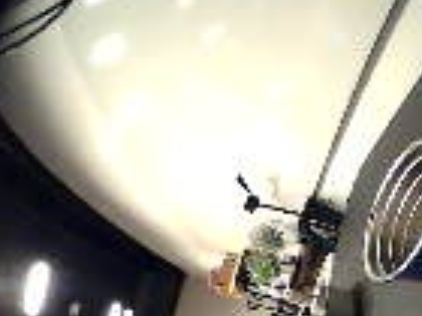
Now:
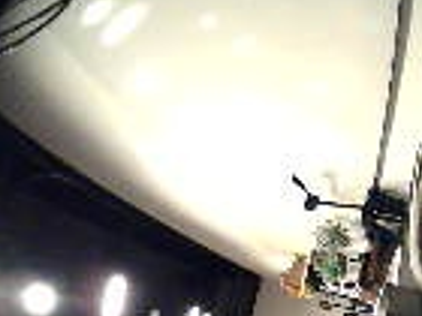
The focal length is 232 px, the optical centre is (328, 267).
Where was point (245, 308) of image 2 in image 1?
[168, 306]
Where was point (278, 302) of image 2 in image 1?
[205, 301]
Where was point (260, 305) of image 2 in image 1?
[184, 304]
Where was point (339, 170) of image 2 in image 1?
[282, 175]
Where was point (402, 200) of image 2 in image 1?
[339, 211]
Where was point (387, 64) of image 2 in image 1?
[347, 92]
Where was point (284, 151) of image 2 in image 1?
[237, 152]
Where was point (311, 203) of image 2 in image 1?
[251, 204]
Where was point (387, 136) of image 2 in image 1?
[333, 154]
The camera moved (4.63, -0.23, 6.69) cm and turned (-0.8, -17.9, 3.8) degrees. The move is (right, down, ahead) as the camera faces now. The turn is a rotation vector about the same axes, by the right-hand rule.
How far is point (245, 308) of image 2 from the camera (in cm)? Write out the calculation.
In image 1: (168, 306)
Lens distortion: too large to triangulate
Depth by eye ≈ 558.1 cm
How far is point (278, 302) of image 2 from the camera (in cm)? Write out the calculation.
In image 1: (205, 301)
Lens distortion: too large to triangulate
Depth by eye ≈ 568.5 cm
